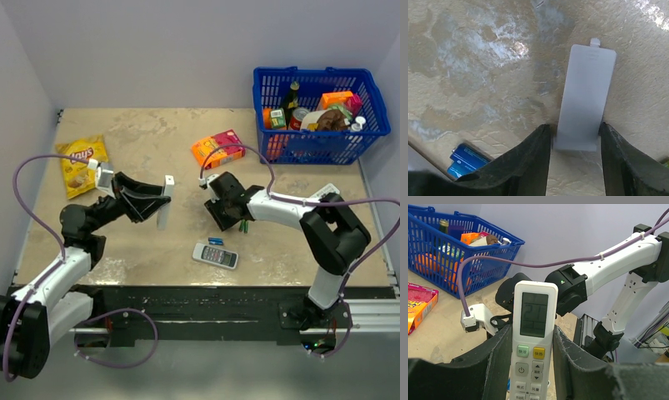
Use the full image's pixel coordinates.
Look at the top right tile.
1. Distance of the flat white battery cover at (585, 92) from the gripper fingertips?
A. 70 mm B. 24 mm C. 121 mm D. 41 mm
B.
